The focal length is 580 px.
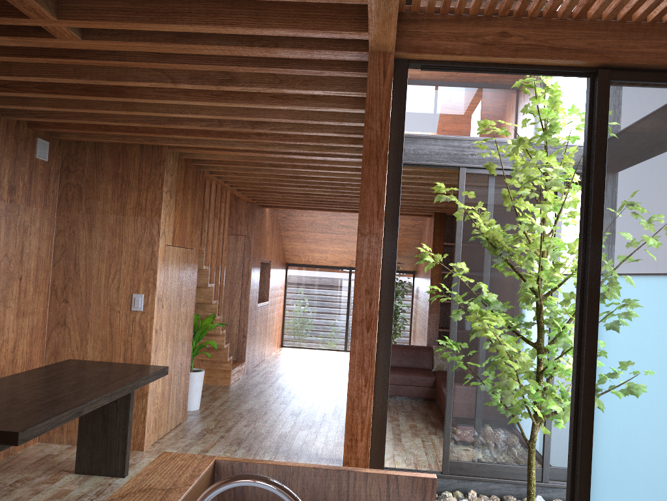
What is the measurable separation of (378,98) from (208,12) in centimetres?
70

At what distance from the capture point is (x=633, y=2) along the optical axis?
209cm

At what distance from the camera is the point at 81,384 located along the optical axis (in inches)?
127

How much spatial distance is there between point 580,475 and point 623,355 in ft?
1.57

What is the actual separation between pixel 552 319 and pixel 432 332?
4352 millimetres

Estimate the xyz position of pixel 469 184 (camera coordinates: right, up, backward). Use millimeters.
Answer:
(950, 515, -4320)

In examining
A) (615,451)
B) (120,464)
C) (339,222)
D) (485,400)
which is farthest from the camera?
(339,222)

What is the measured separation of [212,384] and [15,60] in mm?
4938

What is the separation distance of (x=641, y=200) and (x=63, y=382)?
9.98ft

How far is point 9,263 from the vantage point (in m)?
3.91

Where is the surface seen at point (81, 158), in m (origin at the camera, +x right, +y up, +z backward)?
(-2.02, 0.73, -4.45)

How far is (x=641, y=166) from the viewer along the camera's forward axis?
222cm

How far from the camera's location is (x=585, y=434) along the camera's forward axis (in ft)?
7.14

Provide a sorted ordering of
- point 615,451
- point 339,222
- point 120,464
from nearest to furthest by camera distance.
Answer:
1. point 615,451
2. point 120,464
3. point 339,222

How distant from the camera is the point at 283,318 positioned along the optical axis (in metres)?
10.7

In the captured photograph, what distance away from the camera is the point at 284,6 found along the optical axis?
6.88 feet

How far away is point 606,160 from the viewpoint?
2.23 meters

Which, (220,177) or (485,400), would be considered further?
(220,177)

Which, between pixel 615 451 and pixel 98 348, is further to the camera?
pixel 98 348

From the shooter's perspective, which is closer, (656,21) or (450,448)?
(656,21)

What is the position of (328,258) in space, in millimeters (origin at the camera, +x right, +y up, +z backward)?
(-261, -87, -10488)

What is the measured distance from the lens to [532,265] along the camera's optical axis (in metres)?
3.04

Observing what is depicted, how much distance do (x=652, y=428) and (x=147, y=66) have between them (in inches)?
101
